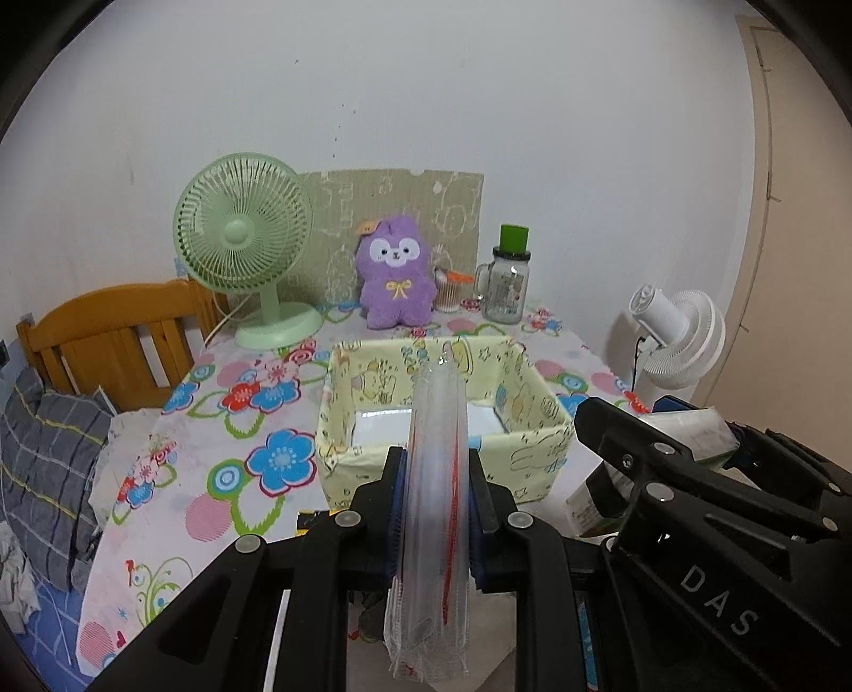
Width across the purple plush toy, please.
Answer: Looks like 4.8 in.
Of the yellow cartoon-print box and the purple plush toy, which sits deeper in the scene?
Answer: The purple plush toy is further.
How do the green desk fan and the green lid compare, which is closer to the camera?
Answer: The green desk fan is closer to the camera.
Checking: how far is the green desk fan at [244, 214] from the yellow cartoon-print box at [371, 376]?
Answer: They're about 11.1 in apart.
